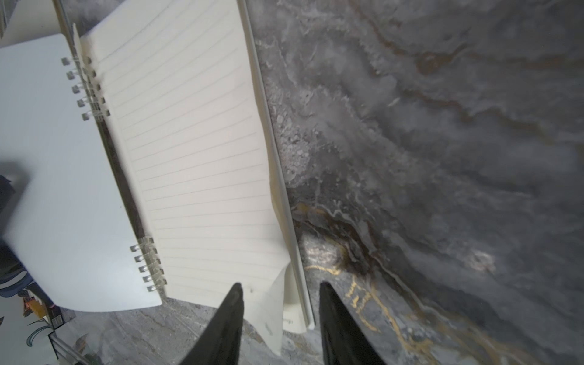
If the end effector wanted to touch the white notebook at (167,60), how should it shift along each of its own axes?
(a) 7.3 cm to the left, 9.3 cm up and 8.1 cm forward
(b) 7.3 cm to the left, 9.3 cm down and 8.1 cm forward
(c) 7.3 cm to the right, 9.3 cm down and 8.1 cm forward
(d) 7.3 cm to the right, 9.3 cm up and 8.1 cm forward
a
